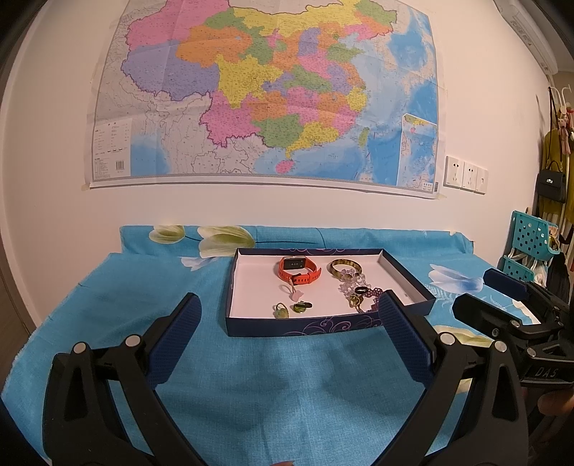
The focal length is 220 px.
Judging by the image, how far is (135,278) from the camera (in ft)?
1.002

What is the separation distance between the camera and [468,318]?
98 mm

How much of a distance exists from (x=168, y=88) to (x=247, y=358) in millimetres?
515

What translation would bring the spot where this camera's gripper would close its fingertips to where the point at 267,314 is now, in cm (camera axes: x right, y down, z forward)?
(-2.8, 7.6, 14.6)

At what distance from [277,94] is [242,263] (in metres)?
0.343

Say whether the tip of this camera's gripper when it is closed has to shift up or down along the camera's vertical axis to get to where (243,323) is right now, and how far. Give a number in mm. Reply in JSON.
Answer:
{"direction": "down", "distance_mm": 68}

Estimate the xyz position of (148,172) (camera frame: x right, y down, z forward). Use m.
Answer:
(-0.309, -0.129, 0.405)

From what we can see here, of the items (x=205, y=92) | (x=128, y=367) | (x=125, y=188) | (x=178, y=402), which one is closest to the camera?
(x=128, y=367)

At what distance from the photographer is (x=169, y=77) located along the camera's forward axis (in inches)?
13.42

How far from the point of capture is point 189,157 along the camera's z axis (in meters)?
0.410

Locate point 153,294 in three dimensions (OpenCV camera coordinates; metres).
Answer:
(-0.204, 0.096, 0.277)

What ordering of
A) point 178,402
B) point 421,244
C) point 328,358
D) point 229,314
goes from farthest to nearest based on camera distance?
point 421,244 → point 229,314 → point 328,358 → point 178,402

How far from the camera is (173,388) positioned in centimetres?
14.9

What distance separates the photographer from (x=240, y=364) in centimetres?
19.6

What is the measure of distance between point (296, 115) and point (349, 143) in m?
0.128

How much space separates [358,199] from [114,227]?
0.606m

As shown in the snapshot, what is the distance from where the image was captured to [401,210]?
0.514 meters

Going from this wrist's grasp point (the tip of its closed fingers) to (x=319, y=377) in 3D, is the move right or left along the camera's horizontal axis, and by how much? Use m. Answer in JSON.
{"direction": "right", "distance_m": 0.031}

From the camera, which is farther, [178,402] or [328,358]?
[328,358]

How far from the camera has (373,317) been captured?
0.250m

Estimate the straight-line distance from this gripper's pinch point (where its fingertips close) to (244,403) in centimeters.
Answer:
12.9

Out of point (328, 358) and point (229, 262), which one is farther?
point (229, 262)

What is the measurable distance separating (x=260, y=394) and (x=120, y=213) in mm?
500

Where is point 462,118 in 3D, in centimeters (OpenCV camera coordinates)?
(52.9, -34.0, 44.6)

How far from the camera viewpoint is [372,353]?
0.708 feet

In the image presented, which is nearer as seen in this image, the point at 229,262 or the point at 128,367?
the point at 128,367

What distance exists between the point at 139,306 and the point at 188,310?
0.232 metres
